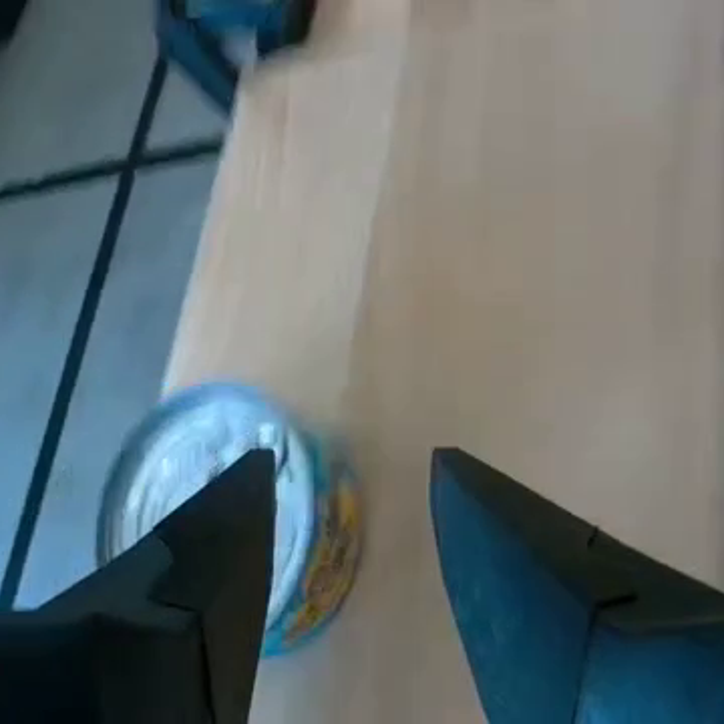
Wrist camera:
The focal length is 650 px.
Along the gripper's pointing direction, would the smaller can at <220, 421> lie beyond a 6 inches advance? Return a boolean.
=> false
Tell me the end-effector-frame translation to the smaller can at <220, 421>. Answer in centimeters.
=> left: 3.6 centimeters; down: 2.9 centimeters; forward: 8.8 centimeters
